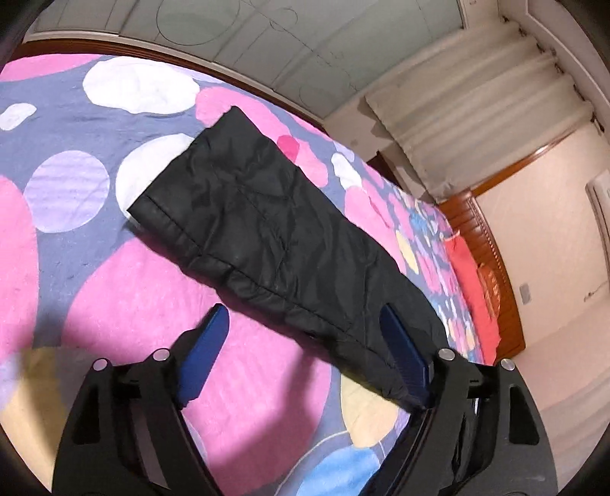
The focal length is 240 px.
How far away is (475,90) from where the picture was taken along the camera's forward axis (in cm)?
120.9

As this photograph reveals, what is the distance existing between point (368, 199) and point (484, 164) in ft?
5.493

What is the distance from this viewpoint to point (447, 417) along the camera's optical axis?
4.1cm

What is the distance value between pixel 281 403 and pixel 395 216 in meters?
0.472

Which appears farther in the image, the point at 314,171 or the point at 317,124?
the point at 317,124

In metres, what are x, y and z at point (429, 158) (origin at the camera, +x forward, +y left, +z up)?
(1.601, -1.003, 0.706)

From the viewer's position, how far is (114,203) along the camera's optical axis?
0.276ft

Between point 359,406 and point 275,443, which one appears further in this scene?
point 359,406

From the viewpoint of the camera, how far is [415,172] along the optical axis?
1708 mm

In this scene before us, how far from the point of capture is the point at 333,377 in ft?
0.475

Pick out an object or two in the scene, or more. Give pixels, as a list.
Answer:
- pale wardrobe (236, 34)

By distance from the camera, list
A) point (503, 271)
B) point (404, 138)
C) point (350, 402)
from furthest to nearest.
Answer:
1. point (404, 138)
2. point (503, 271)
3. point (350, 402)

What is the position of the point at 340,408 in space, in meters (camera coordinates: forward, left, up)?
(0.136, -0.025, -0.113)

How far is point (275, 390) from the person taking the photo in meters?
0.111

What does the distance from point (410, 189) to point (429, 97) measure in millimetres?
855

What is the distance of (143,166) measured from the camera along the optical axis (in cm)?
10.3

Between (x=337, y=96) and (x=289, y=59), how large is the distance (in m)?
0.689

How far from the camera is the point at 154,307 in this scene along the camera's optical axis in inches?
3.28
